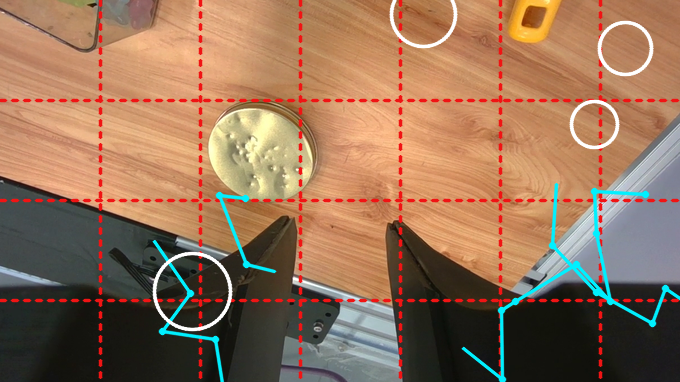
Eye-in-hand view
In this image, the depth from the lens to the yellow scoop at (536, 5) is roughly 198 mm.
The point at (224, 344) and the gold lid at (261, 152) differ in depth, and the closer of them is the point at (224, 344).
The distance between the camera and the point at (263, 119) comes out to 263 mm.
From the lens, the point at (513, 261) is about 331 mm away.
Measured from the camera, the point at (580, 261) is 345 mm away.
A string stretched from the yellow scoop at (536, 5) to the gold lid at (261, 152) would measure 202 mm.
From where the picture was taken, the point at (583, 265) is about 345 mm away.
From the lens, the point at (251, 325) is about 81 mm away.
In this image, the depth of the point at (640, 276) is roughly 317 mm.
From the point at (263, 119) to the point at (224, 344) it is 218 mm.
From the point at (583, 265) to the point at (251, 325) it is 368 mm.
